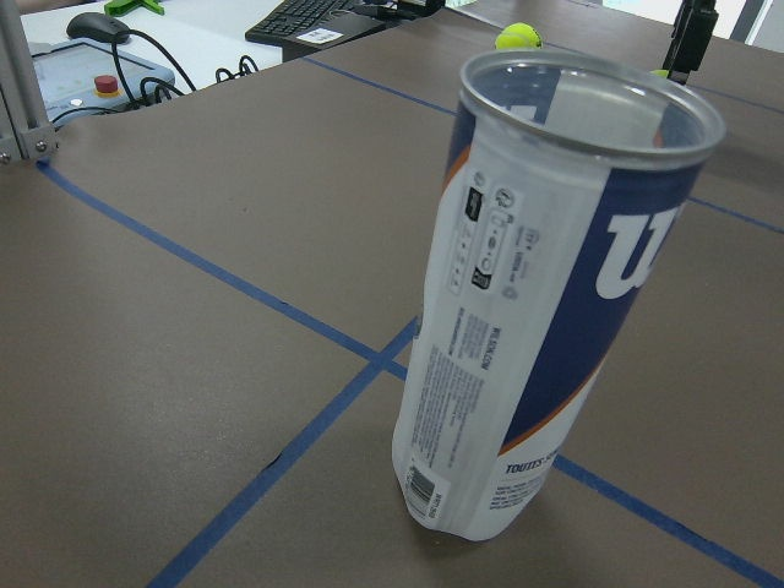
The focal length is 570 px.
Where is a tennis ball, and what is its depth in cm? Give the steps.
Pixel: (518, 36)
Endpoints: (497, 36), (537, 34)
Span in pixels = √((537 − 497)² + (36 − 34)²) = 40 px
True span ≈ 5.5 cm
Distance = focal length × true span / span in pixels = 570 × 5.5 / 40 = 78.4 cm
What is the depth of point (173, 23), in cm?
113.9
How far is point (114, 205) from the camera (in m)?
0.461
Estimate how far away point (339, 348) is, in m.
0.368
